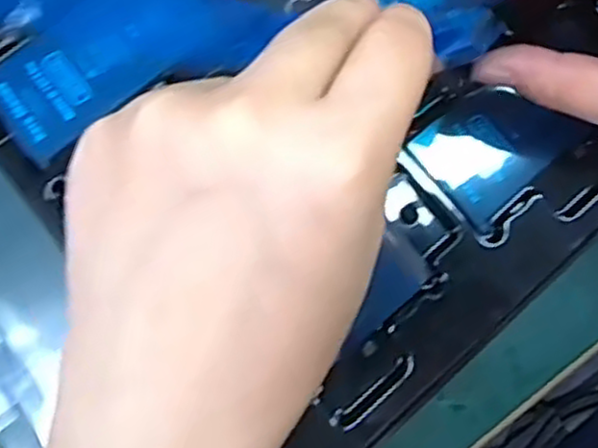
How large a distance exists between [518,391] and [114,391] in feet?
0.769

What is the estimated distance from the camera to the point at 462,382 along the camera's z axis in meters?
0.360

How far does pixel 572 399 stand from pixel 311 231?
13.14 inches

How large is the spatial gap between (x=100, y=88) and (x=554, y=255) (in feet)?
0.602

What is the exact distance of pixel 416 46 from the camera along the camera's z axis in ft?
0.578

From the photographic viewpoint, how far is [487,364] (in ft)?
1.178

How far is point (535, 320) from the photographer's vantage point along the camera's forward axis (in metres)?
0.360

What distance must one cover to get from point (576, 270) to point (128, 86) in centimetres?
23.2

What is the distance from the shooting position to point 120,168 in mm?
172

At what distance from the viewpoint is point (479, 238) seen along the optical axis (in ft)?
0.871

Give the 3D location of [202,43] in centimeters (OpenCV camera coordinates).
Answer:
(-3.7, -7.2, 28.6)

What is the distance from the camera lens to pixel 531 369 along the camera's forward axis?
1.177 feet

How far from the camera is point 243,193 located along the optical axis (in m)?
0.159

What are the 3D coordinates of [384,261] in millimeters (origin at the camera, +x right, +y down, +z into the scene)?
(33, 14, 276)

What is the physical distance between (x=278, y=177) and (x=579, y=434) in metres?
0.326

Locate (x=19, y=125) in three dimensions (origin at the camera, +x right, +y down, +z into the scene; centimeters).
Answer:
(-10.2, -3.8, 28.5)

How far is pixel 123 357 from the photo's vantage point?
0.181 m
